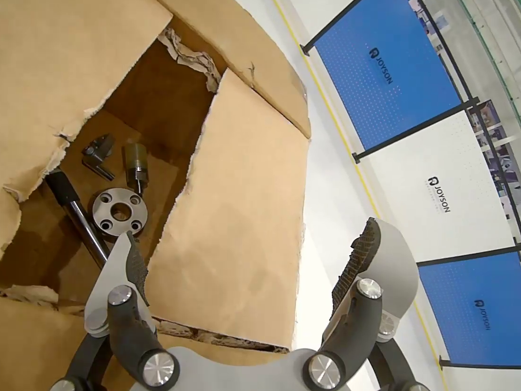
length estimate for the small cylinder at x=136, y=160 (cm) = 6.7
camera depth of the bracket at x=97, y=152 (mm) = 255
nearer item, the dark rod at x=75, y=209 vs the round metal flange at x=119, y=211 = dark rod
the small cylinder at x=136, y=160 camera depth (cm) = 27.6
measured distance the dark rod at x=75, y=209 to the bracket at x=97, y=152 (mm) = 78
